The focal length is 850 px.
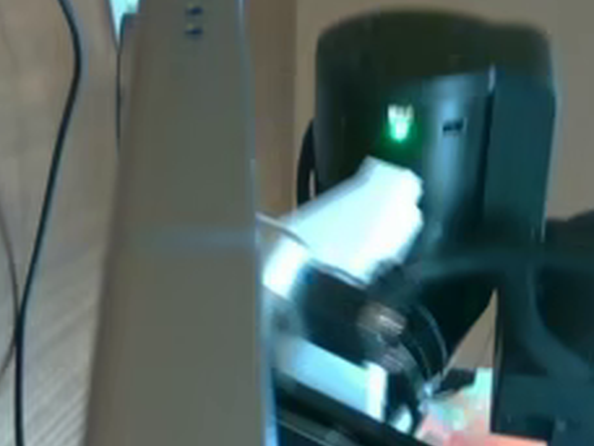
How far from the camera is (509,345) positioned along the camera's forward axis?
26.1 centimetres

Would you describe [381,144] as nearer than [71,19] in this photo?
Yes

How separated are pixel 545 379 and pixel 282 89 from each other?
0.631 m

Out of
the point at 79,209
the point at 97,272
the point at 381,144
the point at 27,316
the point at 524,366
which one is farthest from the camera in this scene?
the point at 97,272

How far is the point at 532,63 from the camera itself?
237 mm

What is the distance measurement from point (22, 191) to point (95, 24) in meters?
0.107

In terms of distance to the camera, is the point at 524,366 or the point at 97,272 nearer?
the point at 524,366

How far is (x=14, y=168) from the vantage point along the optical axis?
36.5cm

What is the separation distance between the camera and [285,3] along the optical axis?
2.719 feet

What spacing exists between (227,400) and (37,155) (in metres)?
0.332

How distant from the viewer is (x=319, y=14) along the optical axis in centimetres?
86.6

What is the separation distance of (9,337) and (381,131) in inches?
8.66

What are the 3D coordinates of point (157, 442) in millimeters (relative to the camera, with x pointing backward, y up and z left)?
(-70, -19, 12)

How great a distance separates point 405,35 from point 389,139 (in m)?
0.036

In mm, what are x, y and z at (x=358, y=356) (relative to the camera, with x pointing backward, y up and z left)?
(-180, -28, -12)

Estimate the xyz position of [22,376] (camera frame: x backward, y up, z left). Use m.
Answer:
(-0.385, -0.073, 0.130)

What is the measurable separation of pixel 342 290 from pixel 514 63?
0.096 meters

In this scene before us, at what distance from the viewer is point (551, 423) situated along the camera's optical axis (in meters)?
0.266

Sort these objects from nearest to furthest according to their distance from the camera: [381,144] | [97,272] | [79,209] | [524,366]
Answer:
1. [381,144]
2. [524,366]
3. [79,209]
4. [97,272]

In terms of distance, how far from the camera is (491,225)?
0.837 feet

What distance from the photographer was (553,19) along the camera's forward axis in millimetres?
828

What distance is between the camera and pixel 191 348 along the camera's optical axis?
3.06 inches

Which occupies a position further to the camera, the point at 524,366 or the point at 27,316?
the point at 27,316
